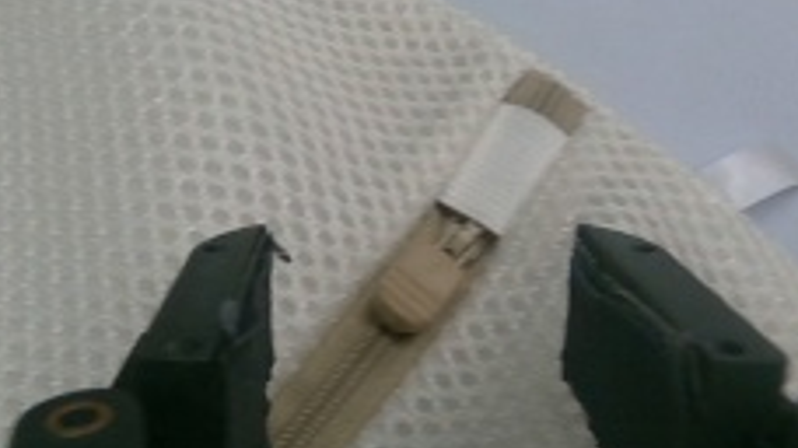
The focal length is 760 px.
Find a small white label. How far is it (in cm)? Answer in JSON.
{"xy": [750, 176], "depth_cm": 14.6}
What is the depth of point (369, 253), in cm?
12.1
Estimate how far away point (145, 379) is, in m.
0.070
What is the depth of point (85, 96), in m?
0.127
